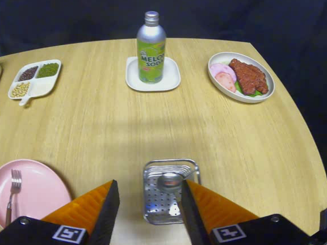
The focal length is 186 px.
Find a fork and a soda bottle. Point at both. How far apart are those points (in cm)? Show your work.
Fork: pixel (14, 190), depth ≈ 26.4 cm
Soda bottle: pixel (151, 47), depth ≈ 35.3 cm
Offset in the image plane ≈ 42.7 cm
Depth offset = 35.3 − 26.4 = 8.9 cm
Distance = √(offset in the image plane² + depth offset²) = √(42.7² + 8.9²) = 43.6 cm
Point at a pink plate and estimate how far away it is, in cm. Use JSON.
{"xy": [41, 190], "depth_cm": 27.6}
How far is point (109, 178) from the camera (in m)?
0.30
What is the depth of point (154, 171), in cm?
30.1
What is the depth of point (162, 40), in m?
0.35
